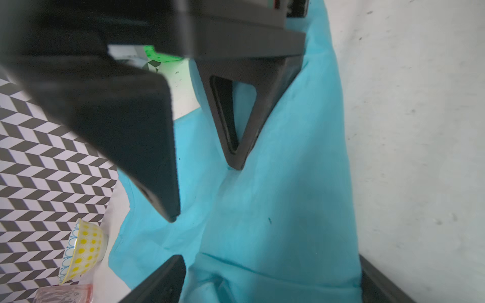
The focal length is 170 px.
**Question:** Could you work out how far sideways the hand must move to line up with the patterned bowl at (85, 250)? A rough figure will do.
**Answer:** Approximately 13 inches left.

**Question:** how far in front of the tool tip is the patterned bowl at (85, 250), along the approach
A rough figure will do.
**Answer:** About 6 inches, forward only.

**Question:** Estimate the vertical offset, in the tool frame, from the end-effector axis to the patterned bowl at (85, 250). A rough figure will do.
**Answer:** It's 8 inches down.

